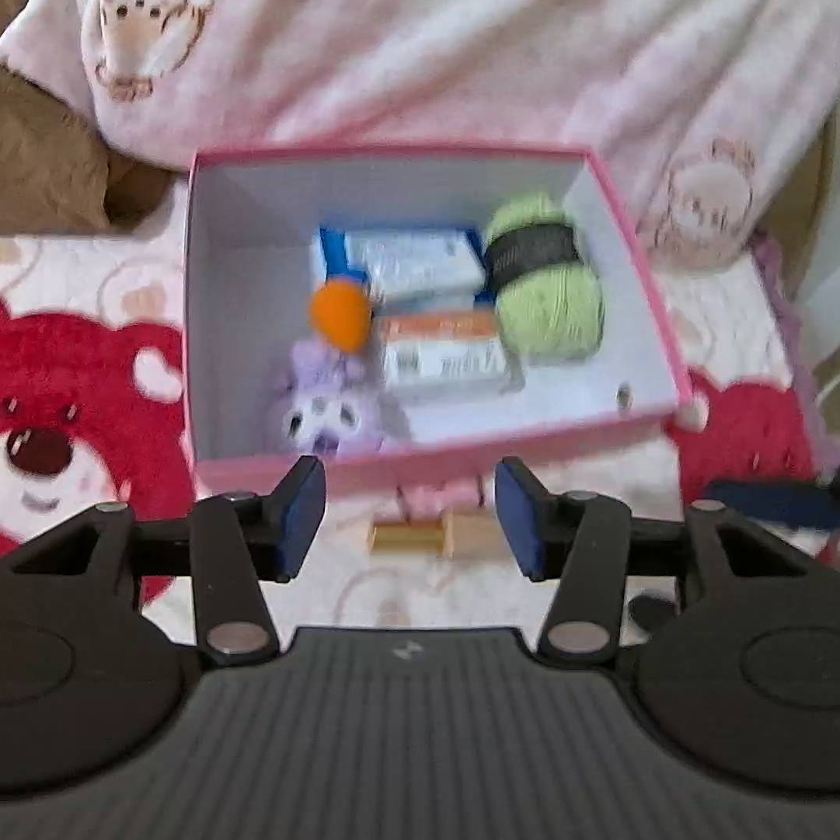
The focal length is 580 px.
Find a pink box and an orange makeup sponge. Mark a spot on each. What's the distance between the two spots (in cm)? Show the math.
Pink box: pixel (258, 210), depth ≈ 39.9 cm
Orange makeup sponge: pixel (340, 312), depth ≈ 36.8 cm
Difference in the image plane ≈ 9.8 cm
Depth difference = 39.9 − 36.8 = 3.1 cm
Total distance = √(difference in the image plane² + depth difference²) = √(9.8² + 3.1²) = 10.3 cm
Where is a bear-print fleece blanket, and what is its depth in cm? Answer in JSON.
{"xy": [672, 14], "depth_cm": 34.5}
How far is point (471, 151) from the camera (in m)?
0.383
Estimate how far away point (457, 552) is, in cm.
33.5
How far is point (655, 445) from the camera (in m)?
0.416
